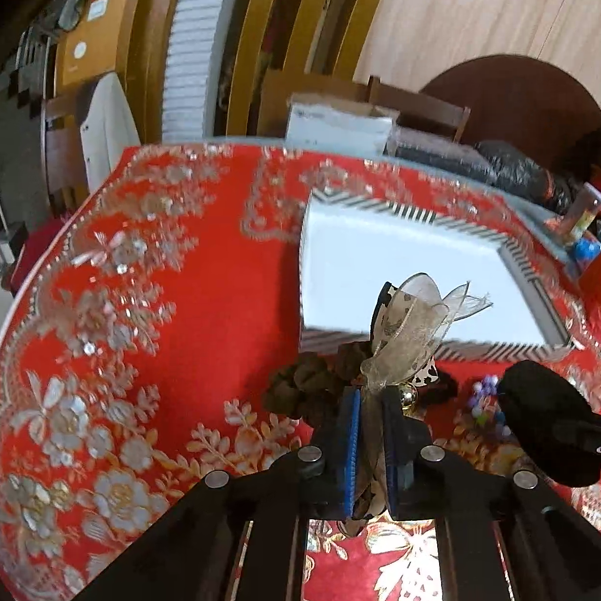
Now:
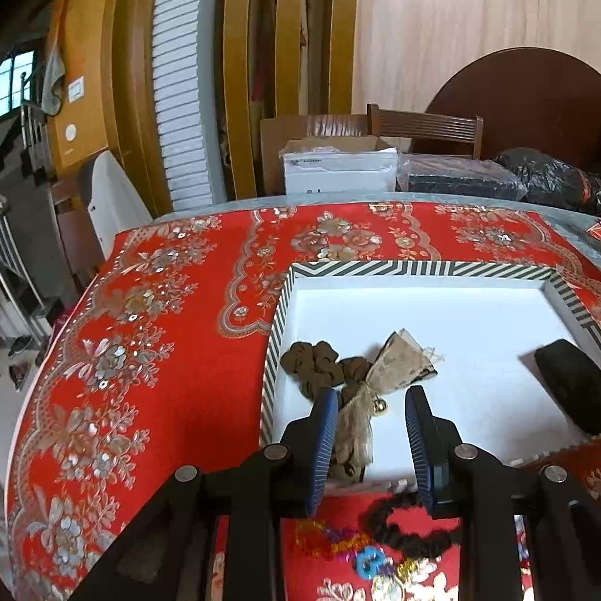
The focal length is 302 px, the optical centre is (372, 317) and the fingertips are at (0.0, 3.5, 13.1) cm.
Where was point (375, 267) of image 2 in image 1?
[375, 205]
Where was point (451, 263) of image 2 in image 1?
[432, 215]
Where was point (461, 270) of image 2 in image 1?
[440, 221]
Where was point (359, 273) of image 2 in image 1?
[362, 207]
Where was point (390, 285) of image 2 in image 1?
[384, 221]
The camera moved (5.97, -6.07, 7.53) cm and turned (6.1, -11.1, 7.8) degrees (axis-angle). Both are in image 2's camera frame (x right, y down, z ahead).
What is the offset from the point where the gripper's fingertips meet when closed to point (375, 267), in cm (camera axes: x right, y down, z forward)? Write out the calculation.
Same point in image 1: (375, 205)
Lens distortion: small
Corrected for the turn = (375, 205) rotated by (-6.1, 11.1, -7.8) degrees = (420, 236)
Shift in x = 420 − 375 = 45 px
Pixels from centre = 420 − 372 = 48 px
Depth = (focal length × move right − pixels from centre × move ahead) / shift = (302 × 5.97 − 48 × 7.53) / 45 = (1802.94 − 361.44) / 45 = 1441.5 / 45 = 32.0 cm
Right of the camera = (x − centre x) × depth / focal length = (375 − 372) × 32.0 / 302 = 0.3 cm
Down from the camera = (y − centre y) × depth / focal length = (267 − 317) × 32.0 / 302 = -5.3 cm
From the fingertips = (right, down, depth) − fingertips = (0.3, -5.3, 32.0) − (0.0, 3.5, 13.1) = (0.3, -8.8, 18.9) cm
Between the fingers? no
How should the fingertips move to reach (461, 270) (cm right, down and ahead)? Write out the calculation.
Same point in image 1: (440, 221)
Lens distortion: too large to triangulate
Estimated depth ≈ 33.2 cm
Right of the camera ≈ 10.2 cm
Down from the camera ≈ -5.5 cm
From the fingertips = (right, down, depth) − fingertips = (10.2, -5.5, 33.2) − (0.0, 3.5, 13.1) = (10.2, -9.0, 20.1) cm
Between the fingers? no
